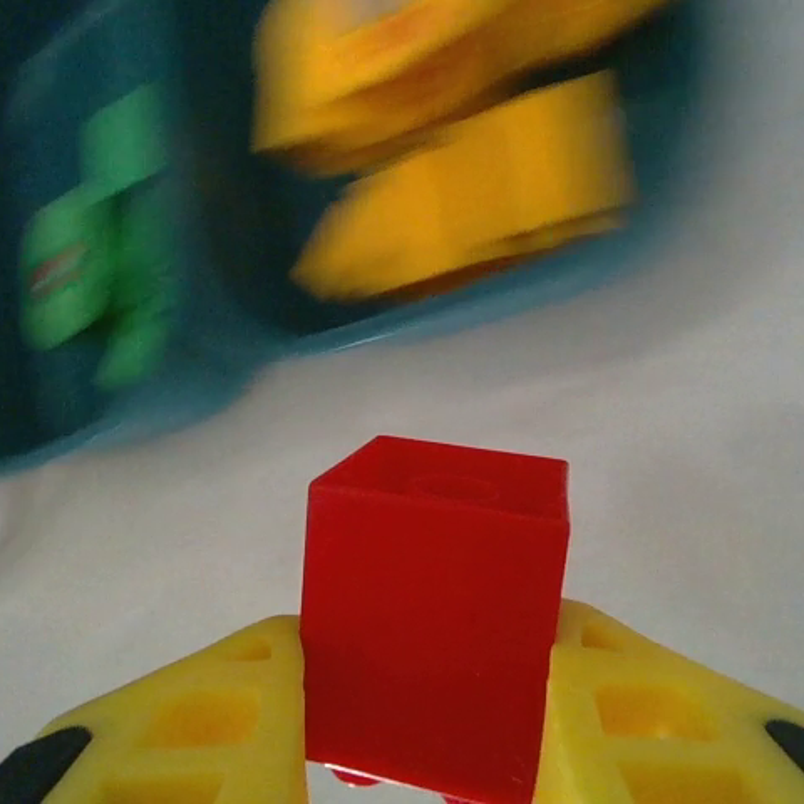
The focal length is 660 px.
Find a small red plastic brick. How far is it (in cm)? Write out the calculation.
Position in the image: (436, 560)
Edges: (302, 601), (554, 636)
Size in pixels = sqrt((554 - 302)**2 + (636 - 601)**2) = 254 px
Physical size ~ 3.0 cm
Distance from the camera = focal length * physical size / size in pixels = 660 * 3.0 / 254 = 7.8 cm
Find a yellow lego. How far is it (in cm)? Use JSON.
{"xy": [528, 176], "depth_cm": 18.1}
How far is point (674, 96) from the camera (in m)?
0.194
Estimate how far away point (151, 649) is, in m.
0.291
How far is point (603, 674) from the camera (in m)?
0.071
